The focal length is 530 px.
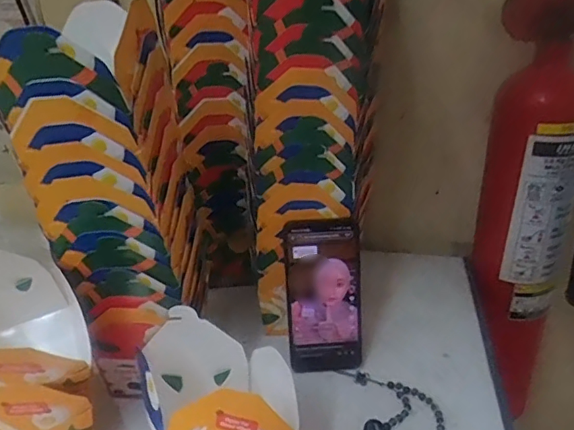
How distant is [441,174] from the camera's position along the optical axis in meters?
0.772

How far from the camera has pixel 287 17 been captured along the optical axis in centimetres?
45.0

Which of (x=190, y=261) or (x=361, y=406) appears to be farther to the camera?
(x=361, y=406)

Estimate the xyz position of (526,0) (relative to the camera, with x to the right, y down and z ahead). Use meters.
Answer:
(0.298, -0.267, 0.653)

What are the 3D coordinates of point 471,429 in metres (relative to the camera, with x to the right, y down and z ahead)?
(0.175, 0.204, 0.499)

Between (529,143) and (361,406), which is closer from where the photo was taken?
(361,406)

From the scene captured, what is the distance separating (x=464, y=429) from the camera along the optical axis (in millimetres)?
500

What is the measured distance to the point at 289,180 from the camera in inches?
20.76

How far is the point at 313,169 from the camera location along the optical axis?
20.43 inches

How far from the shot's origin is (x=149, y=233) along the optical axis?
17.15 inches

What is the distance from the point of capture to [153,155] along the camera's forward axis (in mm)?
421

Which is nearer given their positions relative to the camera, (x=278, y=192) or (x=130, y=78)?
(x=130, y=78)

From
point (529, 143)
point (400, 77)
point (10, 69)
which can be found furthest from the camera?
point (400, 77)

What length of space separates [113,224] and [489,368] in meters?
0.422

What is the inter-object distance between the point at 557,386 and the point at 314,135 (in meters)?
0.904

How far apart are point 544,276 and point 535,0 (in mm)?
353

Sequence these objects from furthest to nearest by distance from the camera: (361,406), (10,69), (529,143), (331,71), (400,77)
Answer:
(400,77) > (529,143) > (361,406) > (331,71) > (10,69)

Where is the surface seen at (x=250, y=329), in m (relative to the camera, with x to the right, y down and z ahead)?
(-0.044, 0.138, 0.635)

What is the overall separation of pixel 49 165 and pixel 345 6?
10.63 inches

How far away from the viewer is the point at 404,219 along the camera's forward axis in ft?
2.787

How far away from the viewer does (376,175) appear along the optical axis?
32.89 inches

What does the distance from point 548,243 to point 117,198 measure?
1.787 ft

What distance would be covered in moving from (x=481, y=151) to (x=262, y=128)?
1.245 ft
